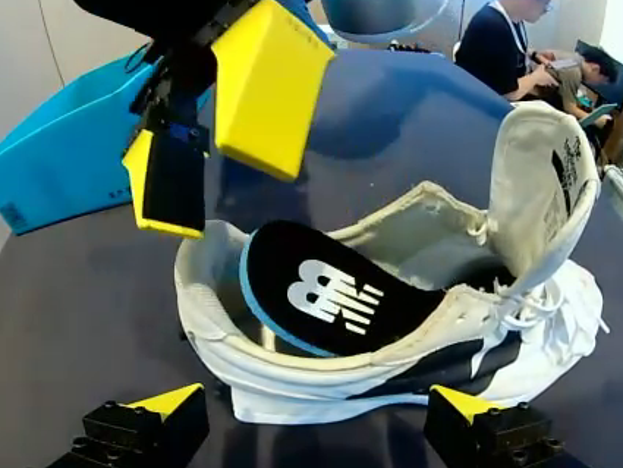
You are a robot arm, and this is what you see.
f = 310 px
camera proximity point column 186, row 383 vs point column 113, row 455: Point column 113, row 455.
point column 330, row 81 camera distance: 58.3 centimeters.
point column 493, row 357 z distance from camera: 12.9 centimeters.
